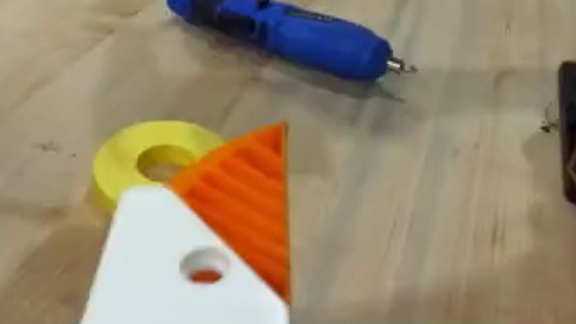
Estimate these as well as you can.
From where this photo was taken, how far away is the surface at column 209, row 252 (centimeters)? 14.2 cm
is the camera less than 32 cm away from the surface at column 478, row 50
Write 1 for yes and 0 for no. 0
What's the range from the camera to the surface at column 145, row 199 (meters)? 0.153 m
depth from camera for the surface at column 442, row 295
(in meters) 0.362 m
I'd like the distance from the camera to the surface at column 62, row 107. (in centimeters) 45.1 cm
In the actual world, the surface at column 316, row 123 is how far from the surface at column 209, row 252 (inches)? 13.3 in
